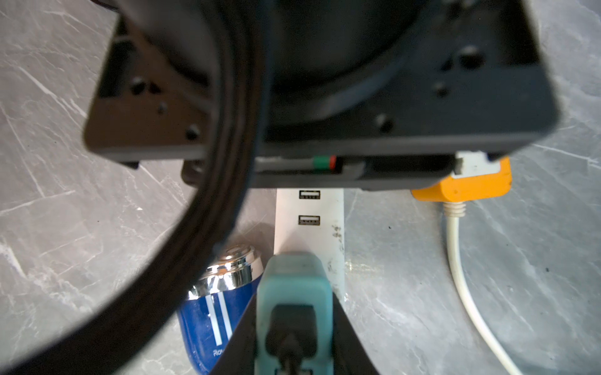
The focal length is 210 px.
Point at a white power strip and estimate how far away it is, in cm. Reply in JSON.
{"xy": [310, 210], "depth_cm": 12.3}
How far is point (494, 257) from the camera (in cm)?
16.5
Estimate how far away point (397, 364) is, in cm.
15.9
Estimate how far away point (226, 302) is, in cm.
12.0
